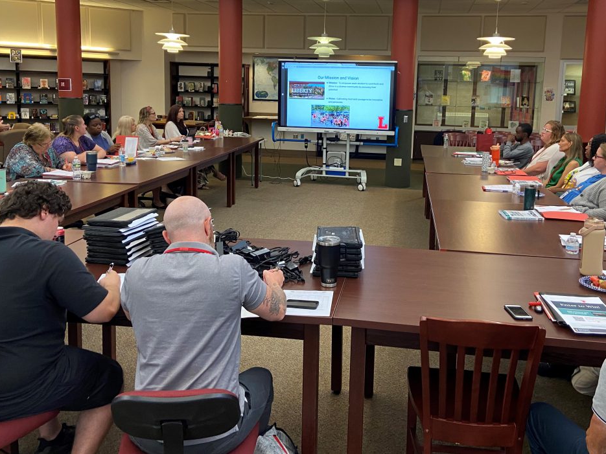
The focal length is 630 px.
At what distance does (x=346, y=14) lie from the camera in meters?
13.3

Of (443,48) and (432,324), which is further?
(443,48)

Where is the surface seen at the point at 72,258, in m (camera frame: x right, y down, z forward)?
(-0.74, 0.10, 2.06)

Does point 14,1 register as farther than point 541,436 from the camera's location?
Yes

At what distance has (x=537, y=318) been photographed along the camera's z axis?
2.16 metres

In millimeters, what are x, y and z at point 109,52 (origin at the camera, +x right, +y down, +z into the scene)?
(-4147, -3735, 13704)

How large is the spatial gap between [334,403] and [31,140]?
139 inches

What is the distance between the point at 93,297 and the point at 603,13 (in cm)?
782

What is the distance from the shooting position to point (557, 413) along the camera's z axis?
6.82ft

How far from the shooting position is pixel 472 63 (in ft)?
42.6

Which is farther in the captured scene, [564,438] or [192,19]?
[192,19]

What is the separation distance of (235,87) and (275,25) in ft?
11.5

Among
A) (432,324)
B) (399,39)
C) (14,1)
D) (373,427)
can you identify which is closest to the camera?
(432,324)

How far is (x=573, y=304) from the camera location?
2.25 meters

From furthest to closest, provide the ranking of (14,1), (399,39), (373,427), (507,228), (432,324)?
(14,1) > (399,39) > (507,228) > (373,427) > (432,324)

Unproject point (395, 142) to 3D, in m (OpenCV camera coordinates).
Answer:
(1.45, -1.34, 9.93)

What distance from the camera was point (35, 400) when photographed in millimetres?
2052

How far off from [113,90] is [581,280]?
43.9 ft

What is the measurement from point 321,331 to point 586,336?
7.17 feet

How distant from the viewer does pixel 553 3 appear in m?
11.3

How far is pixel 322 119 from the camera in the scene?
10.2m

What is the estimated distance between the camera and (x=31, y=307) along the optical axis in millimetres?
1991

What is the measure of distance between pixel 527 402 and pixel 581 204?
9.63 feet
